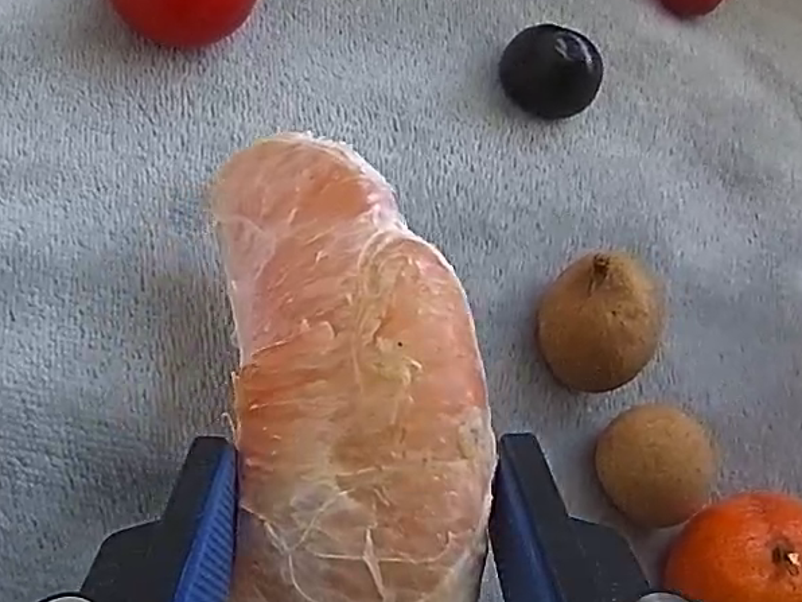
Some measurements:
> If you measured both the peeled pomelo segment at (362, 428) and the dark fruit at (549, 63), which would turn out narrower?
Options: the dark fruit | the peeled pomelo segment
the dark fruit
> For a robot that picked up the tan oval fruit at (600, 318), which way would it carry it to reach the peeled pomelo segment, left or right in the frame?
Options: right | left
left
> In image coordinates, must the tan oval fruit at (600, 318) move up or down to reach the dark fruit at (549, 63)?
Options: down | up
up
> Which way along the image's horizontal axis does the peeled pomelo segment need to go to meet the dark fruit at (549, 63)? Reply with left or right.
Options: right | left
right
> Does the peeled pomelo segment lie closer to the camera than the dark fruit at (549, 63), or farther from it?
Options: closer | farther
closer
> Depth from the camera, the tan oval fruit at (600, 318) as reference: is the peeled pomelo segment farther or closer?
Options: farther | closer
closer
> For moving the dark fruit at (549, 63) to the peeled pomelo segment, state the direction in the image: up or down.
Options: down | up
down
